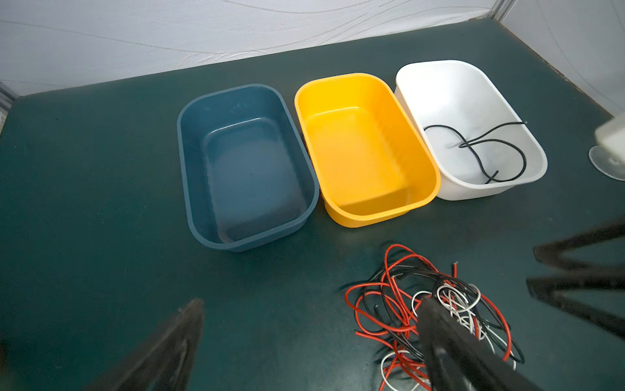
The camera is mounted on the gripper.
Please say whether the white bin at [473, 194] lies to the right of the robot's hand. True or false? true
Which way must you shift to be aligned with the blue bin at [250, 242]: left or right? For the blue bin at [250, 242], it's left.
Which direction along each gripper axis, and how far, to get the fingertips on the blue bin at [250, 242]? In the gripper's frame, the offset from the fingertips to the blue bin at [250, 242] is 0.067 m to the left, 0.074 m down and 0.134 m forward.
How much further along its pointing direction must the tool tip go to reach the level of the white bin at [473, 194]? 0.215 m along the approach axis.
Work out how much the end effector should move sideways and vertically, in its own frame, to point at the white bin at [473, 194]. The gripper should go 0.236 m to the right and 0.060 m down.
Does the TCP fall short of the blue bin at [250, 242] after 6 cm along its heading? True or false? true
